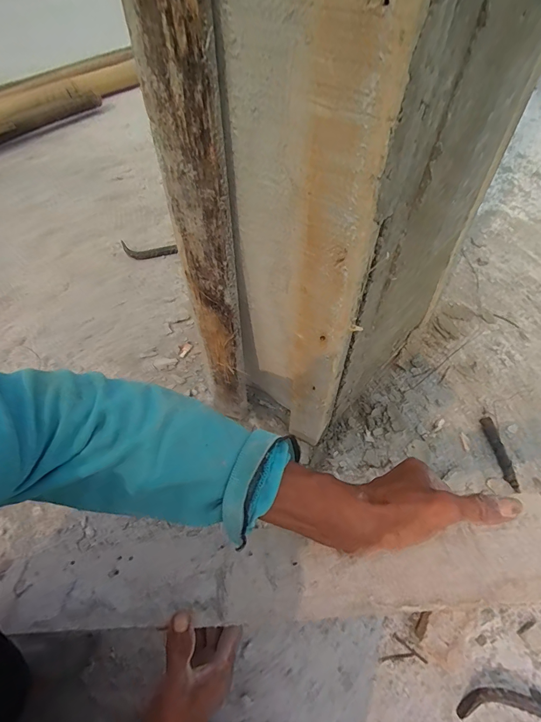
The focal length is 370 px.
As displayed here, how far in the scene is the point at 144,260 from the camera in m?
0.99

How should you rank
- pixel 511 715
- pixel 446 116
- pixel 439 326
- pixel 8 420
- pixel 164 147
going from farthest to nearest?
1. pixel 439 326
2. pixel 511 715
3. pixel 164 147
4. pixel 446 116
5. pixel 8 420

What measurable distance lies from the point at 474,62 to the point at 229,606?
473 millimetres

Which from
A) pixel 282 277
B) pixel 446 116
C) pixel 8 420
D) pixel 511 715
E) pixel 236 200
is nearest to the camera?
pixel 8 420

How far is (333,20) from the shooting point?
0.661 feet

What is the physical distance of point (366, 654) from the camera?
1.641ft

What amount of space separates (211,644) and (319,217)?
0.42m

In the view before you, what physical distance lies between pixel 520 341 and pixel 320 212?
713 millimetres

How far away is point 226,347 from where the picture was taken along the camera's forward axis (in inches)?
20.64

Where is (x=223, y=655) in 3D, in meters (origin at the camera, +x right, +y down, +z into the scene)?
(-0.045, 0.282, 0.356)

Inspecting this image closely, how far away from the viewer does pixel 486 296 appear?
2.860ft

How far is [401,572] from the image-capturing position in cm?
31.2

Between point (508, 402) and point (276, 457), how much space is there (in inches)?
24.32

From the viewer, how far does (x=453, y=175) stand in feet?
1.26

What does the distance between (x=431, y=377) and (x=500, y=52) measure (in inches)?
21.23

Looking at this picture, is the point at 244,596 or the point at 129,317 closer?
the point at 244,596

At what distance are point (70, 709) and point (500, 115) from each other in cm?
87.1

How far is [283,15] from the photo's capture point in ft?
0.80

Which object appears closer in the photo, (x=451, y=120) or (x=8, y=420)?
(x=8, y=420)

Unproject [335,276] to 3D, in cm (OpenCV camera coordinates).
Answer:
(5.9, -7.6, 33.3)

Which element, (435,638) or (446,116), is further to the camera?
(435,638)

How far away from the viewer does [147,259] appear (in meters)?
0.99

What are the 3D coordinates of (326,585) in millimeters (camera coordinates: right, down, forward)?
(49, 195, 324)
